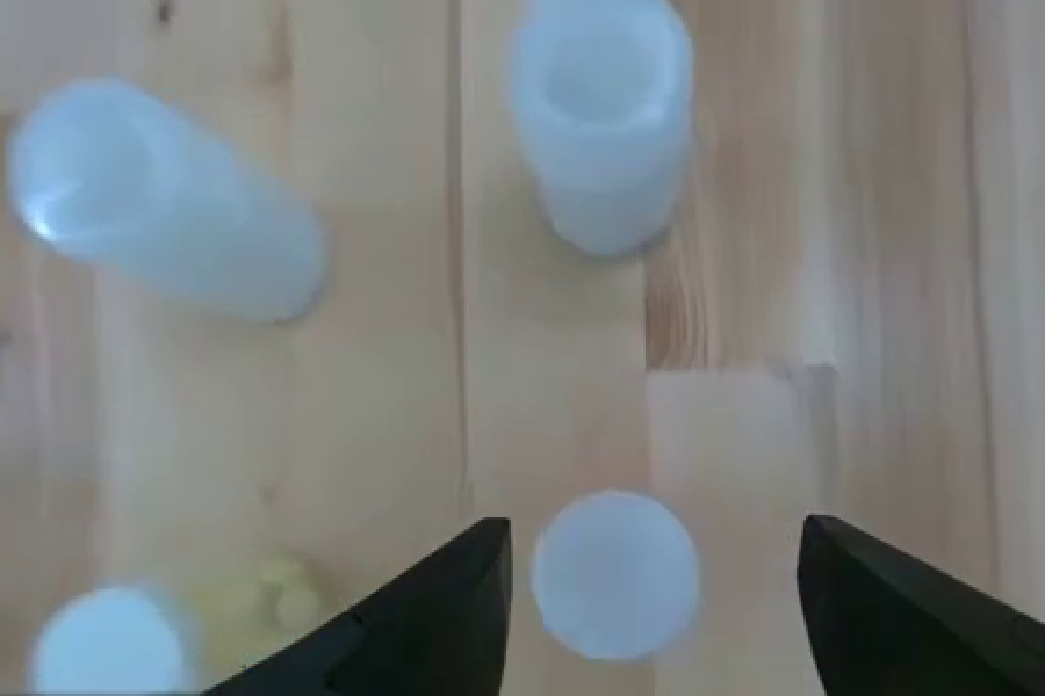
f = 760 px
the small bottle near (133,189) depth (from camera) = 129 mm
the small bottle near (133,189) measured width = 29 mm
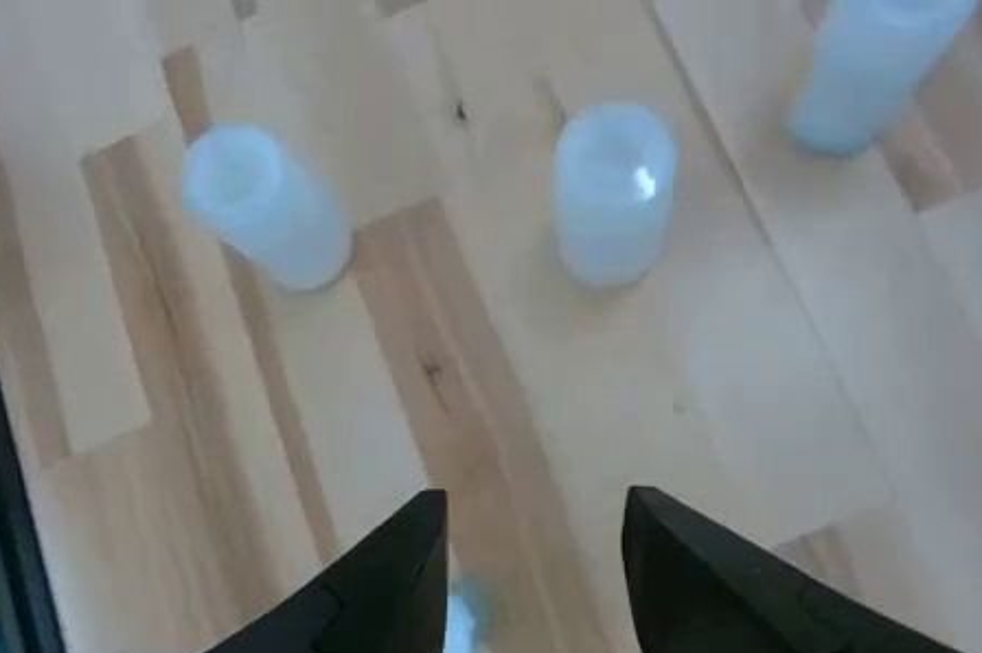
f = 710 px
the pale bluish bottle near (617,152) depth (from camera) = 183 mm
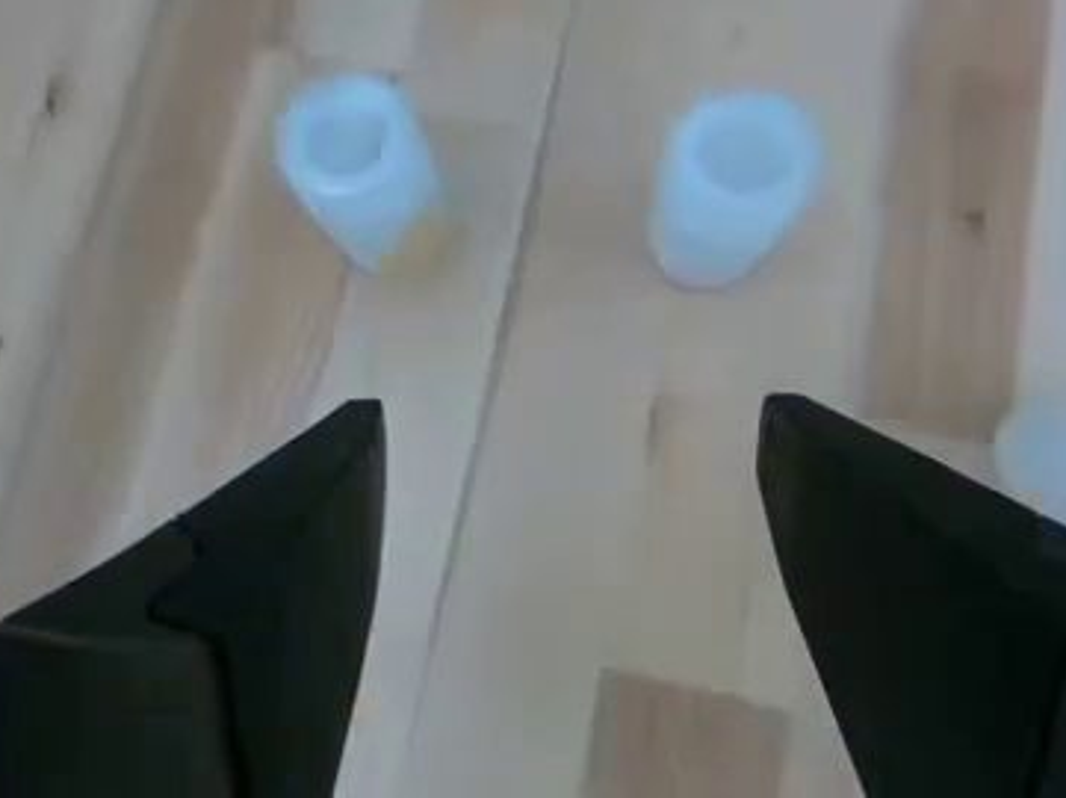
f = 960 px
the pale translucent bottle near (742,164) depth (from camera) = 205 mm
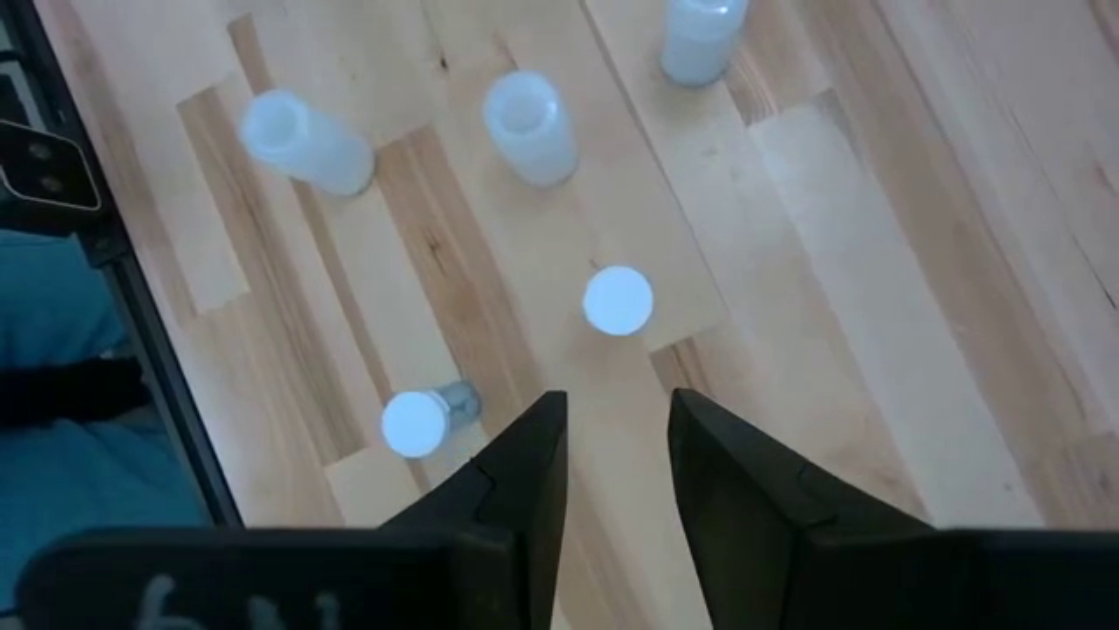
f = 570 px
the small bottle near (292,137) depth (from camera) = 236 mm
